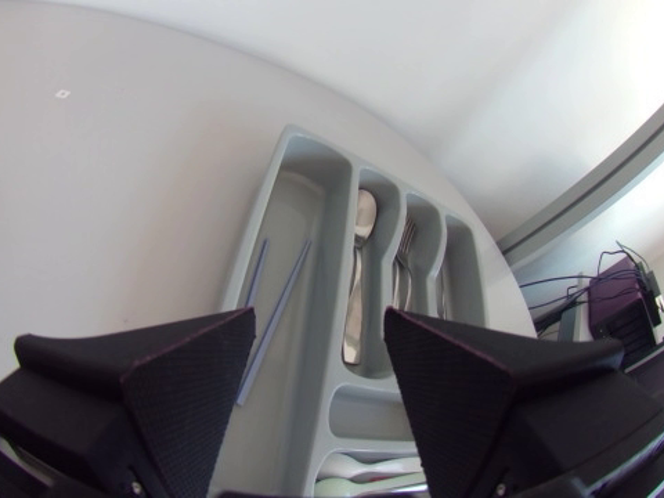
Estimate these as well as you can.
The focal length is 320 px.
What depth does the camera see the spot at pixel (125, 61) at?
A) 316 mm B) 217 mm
A) 316 mm
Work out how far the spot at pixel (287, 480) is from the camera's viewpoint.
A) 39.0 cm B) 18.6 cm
B) 18.6 cm
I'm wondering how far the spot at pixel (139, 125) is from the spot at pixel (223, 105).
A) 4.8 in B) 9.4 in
A) 4.8 in
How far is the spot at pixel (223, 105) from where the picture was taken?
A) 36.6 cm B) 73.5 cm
A) 36.6 cm
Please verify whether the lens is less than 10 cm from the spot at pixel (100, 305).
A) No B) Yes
A) No
